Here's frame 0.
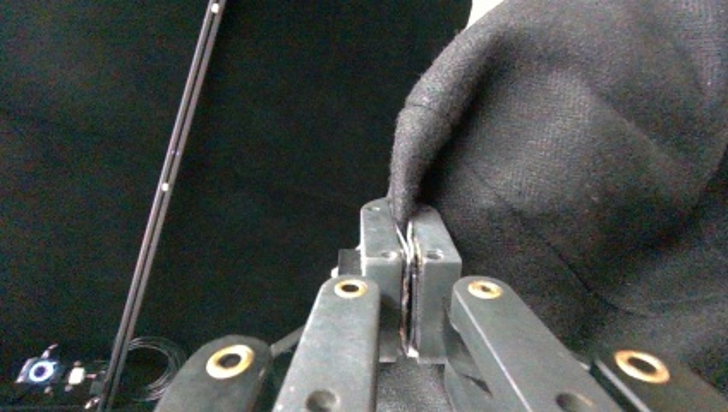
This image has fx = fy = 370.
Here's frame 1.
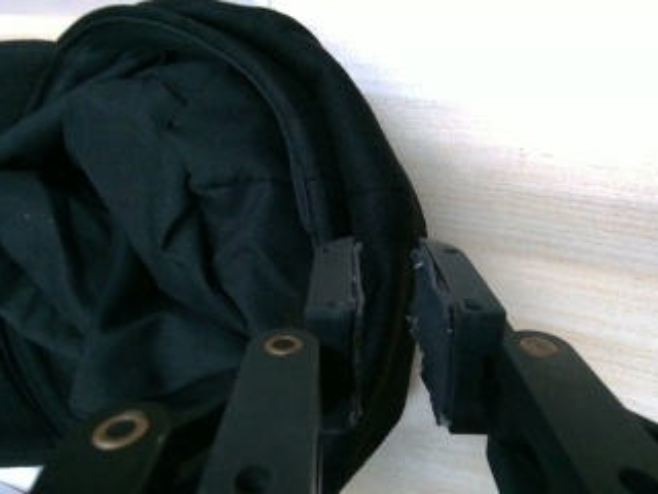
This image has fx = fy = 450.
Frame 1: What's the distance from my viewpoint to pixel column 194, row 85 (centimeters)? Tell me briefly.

I'd estimate 16.2 cm.

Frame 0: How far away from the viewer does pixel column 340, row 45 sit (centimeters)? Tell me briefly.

117.8 cm.

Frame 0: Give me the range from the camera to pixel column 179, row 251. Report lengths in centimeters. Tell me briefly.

Somewhere near 117.4 cm.

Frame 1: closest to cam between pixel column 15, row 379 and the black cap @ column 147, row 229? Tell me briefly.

Going with the black cap @ column 147, row 229.

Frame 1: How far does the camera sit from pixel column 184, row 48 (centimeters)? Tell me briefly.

About 16.9 cm.

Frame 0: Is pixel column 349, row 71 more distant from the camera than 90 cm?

yes

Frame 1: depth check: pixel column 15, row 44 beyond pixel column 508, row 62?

yes

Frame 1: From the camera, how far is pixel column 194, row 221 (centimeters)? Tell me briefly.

Pixel column 194, row 221 sits about 15.7 cm away.

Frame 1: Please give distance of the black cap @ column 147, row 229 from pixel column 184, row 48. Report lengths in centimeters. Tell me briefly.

Somewhere around 6.9 cm.

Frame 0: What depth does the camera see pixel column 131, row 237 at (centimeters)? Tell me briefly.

The camera is 109.8 cm from pixel column 131, row 237.

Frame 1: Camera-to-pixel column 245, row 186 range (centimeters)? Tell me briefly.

Depth: 15.1 cm.

